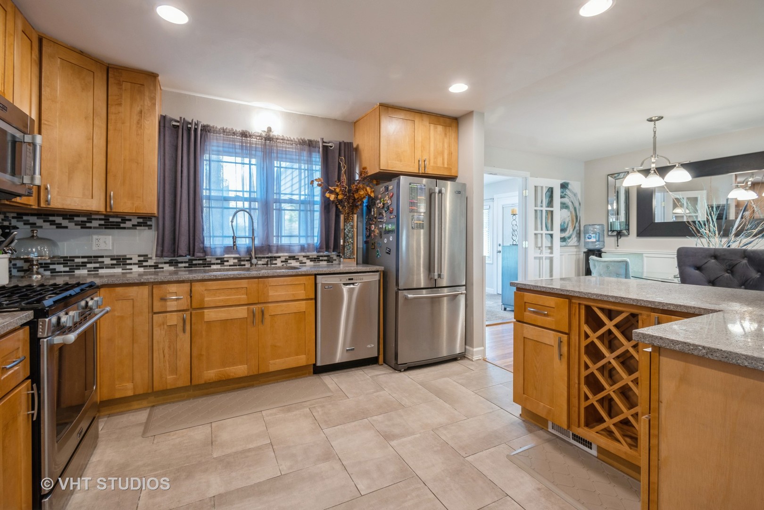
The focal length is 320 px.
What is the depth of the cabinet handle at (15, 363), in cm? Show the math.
Endpoints: (3, 369), (26, 357)
Actual size ≈ 8.9 cm
Apparent size = √((26 − 3)² + (369 − 357)²) = 26 px
Distance from the camera = focal length × actual size ÷ apparent size = 320 × 8.9 ÷ 26 = 109.5 cm
